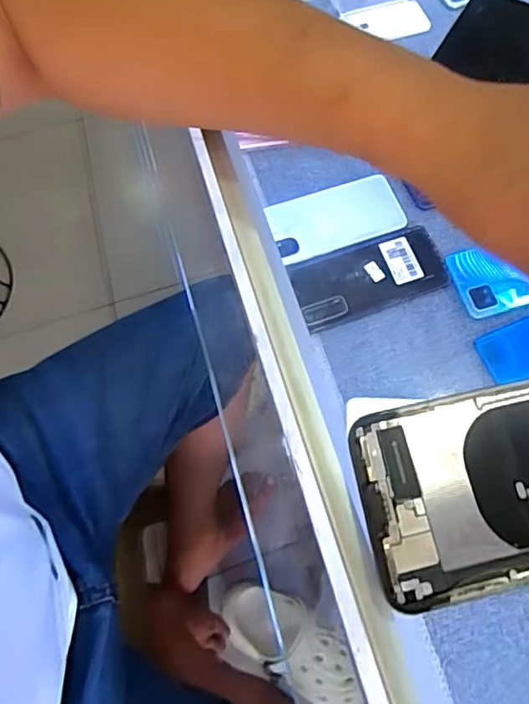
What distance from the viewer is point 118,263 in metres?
1.722

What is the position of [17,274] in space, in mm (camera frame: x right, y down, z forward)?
(-570, -197, 1314)

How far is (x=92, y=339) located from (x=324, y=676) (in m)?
0.671

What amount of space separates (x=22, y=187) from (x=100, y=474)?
0.976 meters

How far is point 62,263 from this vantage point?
1.327m

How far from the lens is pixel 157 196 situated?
64.71 inches

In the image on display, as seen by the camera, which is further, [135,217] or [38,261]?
[135,217]

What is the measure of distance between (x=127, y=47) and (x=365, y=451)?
0.211 meters

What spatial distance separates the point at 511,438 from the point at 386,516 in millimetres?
61

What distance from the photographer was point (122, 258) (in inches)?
67.74

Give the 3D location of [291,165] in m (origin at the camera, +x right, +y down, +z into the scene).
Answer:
(0.030, -0.218, 0.595)

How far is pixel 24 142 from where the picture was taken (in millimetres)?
1359

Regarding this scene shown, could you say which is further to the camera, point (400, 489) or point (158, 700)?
point (158, 700)

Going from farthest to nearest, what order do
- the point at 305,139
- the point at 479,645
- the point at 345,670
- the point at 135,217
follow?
the point at 135,217 > the point at 345,670 > the point at 479,645 > the point at 305,139

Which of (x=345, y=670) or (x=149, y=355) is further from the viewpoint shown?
(x=345, y=670)

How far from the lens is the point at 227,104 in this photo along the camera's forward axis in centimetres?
25.0

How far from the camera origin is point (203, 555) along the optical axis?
923 millimetres

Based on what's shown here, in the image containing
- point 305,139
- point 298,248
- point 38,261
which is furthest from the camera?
point 38,261

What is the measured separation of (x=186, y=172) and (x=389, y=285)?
1.240 metres

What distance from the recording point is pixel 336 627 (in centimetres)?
99.0

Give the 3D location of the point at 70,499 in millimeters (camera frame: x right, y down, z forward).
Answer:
(-189, 134, 607)

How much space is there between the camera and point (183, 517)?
0.889 metres

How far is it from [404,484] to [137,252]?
1601mm
